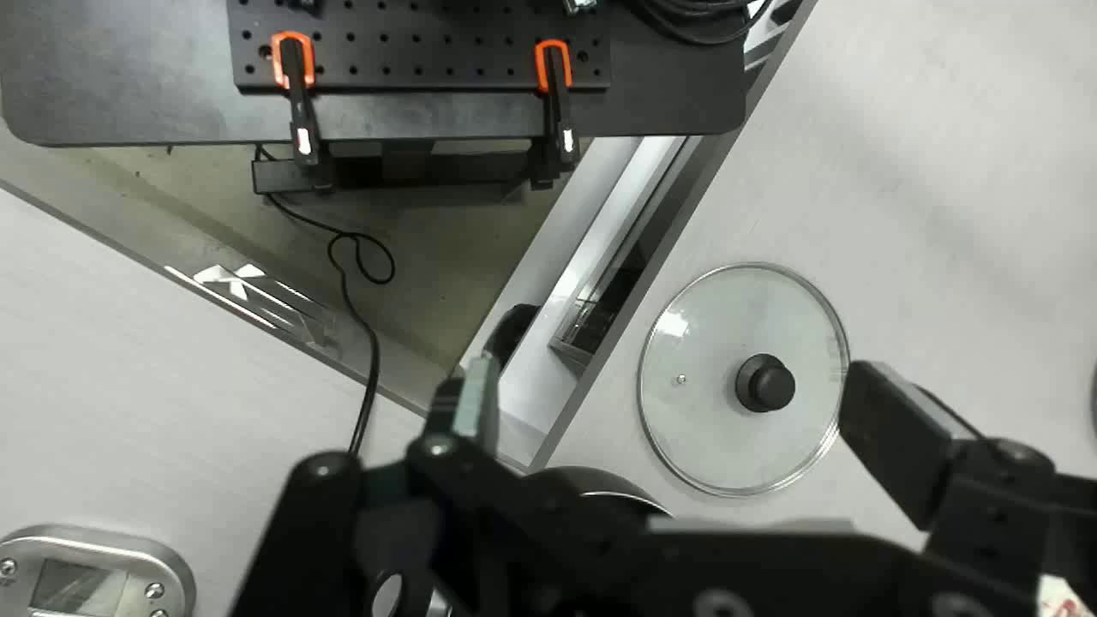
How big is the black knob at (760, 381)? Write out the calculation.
Real size ≈ 5.9 cm
Endpoints: (743, 364), (784, 406)
Size in pixels = √((784 − 743)² + (406 − 364)²) = 59 px
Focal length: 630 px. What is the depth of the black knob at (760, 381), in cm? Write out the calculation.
Depth = focal length × real size / size in pixels = 630 × 5.9 / 59 = 63.0 cm
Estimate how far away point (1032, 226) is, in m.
0.744
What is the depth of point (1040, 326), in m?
0.759
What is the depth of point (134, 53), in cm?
48.2
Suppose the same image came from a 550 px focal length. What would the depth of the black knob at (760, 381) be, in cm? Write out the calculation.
Depth = focal length × real size / size in pixels = 550 × 5.9 / 59 = 55.0 cm
